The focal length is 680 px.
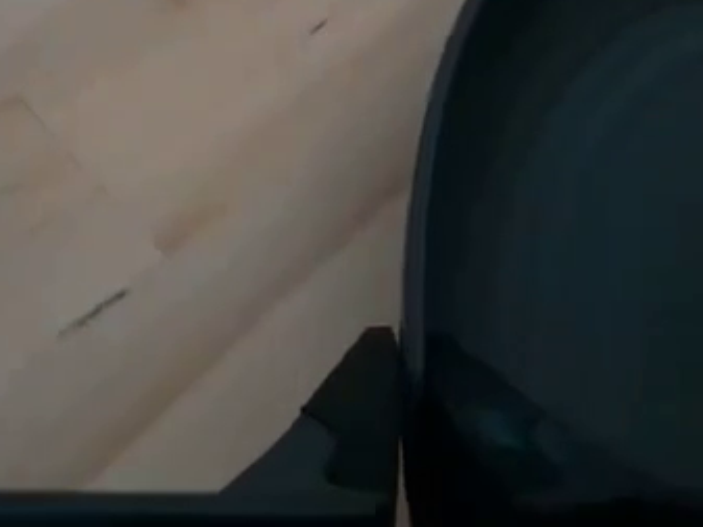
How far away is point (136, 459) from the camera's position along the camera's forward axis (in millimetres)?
122

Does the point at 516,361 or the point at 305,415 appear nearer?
the point at 305,415

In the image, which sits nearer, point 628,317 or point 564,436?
point 564,436

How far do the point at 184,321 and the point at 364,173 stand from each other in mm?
49

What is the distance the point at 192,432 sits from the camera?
125 millimetres

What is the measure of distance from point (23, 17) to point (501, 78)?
0.333 feet

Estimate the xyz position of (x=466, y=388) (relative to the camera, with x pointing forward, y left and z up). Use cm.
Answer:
(8.3, -1.4, -1.5)

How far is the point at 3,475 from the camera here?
11.8 cm

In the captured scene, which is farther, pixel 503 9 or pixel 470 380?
pixel 503 9

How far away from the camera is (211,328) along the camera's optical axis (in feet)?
0.430

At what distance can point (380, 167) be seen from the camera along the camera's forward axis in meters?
0.146

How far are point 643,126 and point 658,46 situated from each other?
1.8 cm

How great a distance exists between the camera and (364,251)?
0.461 ft

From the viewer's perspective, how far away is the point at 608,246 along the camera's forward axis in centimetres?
13.6

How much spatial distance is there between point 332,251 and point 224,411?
0.126 feet

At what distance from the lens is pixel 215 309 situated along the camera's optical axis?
13.2cm

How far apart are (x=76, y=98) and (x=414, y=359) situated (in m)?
0.094

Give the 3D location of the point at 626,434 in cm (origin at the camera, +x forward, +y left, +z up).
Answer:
(12.9, -5.2, -3.2)

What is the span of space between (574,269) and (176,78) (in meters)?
0.092

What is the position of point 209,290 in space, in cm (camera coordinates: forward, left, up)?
(13.3, 2.8, -0.5)

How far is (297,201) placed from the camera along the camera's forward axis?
5.55 inches
